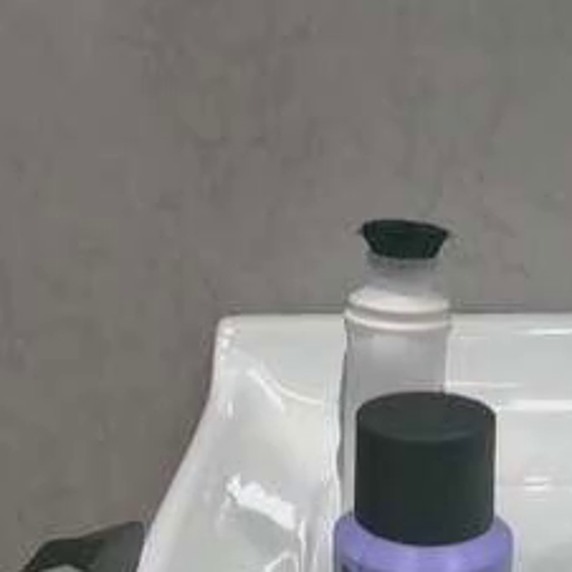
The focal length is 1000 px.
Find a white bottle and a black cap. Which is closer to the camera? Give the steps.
White bottle: at (398, 317), depth ≈ 35.2 cm
Black cap: at (426, 444), depth ≈ 22.9 cm
Comparison: 22.9 < 35.2
Answer: black cap
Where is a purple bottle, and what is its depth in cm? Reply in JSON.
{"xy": [426, 545], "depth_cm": 23.1}
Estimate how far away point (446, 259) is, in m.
0.553
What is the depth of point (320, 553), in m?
0.432
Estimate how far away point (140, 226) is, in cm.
55.3
